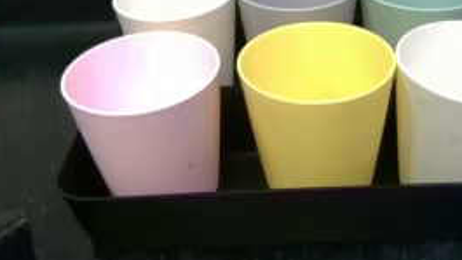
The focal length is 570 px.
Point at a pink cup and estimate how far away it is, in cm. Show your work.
Pixel: (140, 89)
Edge pixels: (140, 34), (140, 194)
Size in pixels = 194 - 34 = 160 px
True size ≈ 8.0 cm
Depth = focal length * true size / size in pixels = 570 * 8.0 / 160 = 28.5 cm
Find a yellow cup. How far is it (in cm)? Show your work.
Pixel: (314, 68)
Edge pixels: (316, 23), (316, 185)
Size in pixels = 185 - 23 = 162 px
True size ≈ 8.5 cm
Depth = focal length * true size / size in pixels = 570 * 8.5 / 162 = 29.9 cm
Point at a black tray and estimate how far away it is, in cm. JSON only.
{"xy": [241, 215], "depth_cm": 27.0}
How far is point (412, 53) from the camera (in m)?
0.284
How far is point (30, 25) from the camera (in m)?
0.504
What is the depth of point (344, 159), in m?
0.267
